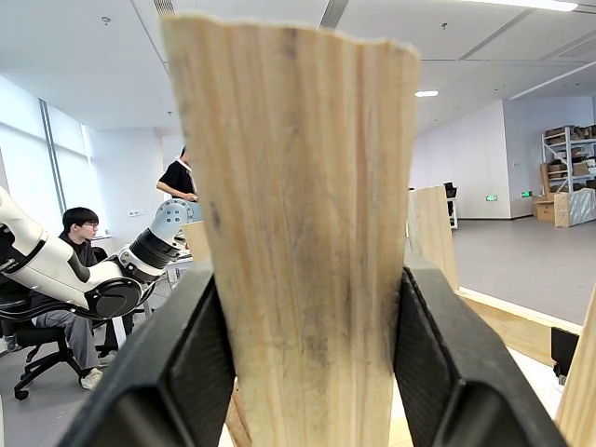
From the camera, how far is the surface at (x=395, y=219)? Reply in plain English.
Approximately 6.3 centimeters.
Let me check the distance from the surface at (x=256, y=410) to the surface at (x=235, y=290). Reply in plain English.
Around 3.7 centimeters.
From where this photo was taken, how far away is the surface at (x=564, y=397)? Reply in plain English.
Looks like 16.7 centimeters.
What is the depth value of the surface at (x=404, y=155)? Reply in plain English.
Close to 6.1 centimeters.
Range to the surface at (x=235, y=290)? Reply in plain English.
About 6.5 centimeters.
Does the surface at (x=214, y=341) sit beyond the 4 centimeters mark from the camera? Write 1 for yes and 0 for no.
1
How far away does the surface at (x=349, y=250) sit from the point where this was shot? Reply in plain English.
About 6.4 centimeters from the camera.
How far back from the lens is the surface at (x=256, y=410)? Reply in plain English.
7.8 centimeters or so.
